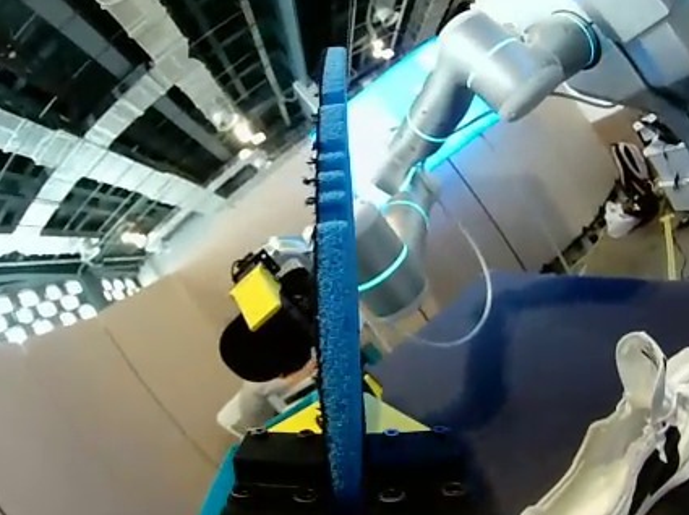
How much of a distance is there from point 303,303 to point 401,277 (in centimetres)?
22.4

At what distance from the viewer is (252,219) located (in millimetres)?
2542

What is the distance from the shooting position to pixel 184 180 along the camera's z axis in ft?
19.097

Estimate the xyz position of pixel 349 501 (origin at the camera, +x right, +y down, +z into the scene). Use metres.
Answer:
(0.001, 0.059, 0.067)

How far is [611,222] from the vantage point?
1.925 metres

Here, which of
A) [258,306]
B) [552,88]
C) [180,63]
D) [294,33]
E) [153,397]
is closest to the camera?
[258,306]

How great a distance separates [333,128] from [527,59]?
19.19 inches

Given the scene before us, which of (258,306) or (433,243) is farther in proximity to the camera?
(433,243)

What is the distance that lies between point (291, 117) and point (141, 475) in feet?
21.831

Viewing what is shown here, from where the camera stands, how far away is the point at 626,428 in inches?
8.08

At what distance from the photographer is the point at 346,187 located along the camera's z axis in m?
0.085

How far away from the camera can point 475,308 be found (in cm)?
94.8

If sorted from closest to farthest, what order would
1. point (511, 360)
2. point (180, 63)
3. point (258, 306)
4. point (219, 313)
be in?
1. point (258, 306)
2. point (511, 360)
3. point (219, 313)
4. point (180, 63)

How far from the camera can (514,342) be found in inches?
25.30

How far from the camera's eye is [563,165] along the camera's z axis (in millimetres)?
2237

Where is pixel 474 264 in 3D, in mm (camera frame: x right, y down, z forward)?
(911, 49, 2292)

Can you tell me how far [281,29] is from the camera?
15.127 feet

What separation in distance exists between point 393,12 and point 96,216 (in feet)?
22.446

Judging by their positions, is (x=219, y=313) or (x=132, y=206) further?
(x=132, y=206)

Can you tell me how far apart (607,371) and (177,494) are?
230.1cm

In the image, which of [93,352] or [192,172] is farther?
[192,172]

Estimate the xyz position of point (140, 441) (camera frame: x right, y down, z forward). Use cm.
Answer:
(-131.0, 115.8, 166.6)

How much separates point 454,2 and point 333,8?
8.184 ft
